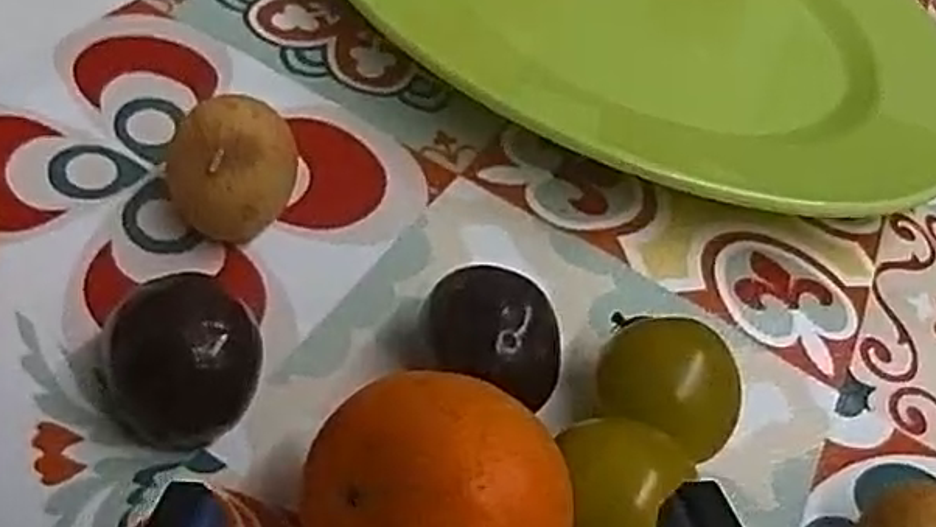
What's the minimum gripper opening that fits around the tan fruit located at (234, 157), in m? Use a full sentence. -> Width-wise, the tan fruit located at (234, 157) comes in at 0.026 m.
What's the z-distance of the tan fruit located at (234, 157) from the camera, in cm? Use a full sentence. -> The distance between the lens and the tan fruit located at (234, 157) is 17.4 cm.
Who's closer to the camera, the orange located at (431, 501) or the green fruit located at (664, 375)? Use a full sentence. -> Between the orange located at (431, 501) and the green fruit located at (664, 375), the lens is nearest to the orange.
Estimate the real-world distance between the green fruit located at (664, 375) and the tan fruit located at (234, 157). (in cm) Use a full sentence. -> The green fruit located at (664, 375) and the tan fruit located at (234, 157) sit about 8.7 cm from each other.
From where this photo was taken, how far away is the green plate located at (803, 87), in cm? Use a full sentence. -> Relative to the camera, the green plate located at (803, 87) sits at a depth of 27.5 cm.
